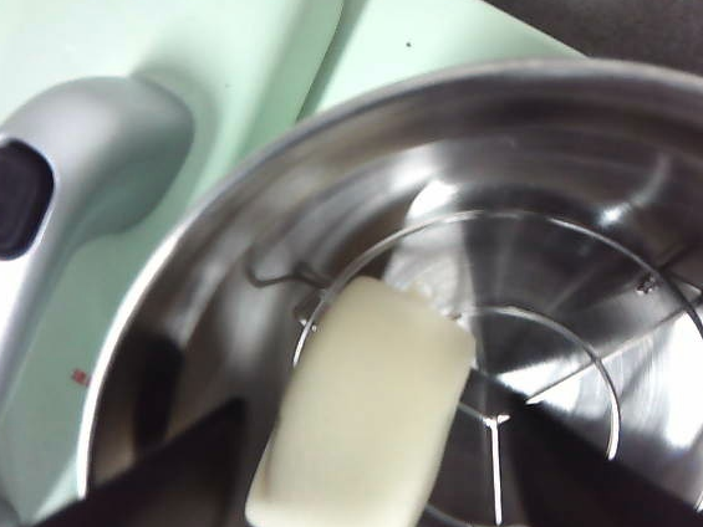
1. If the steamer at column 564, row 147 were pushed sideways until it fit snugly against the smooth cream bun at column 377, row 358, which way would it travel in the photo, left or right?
left
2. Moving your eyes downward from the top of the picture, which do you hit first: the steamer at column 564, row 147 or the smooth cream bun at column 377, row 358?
the steamer
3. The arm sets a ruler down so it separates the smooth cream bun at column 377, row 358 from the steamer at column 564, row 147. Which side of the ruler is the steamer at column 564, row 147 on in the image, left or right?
right
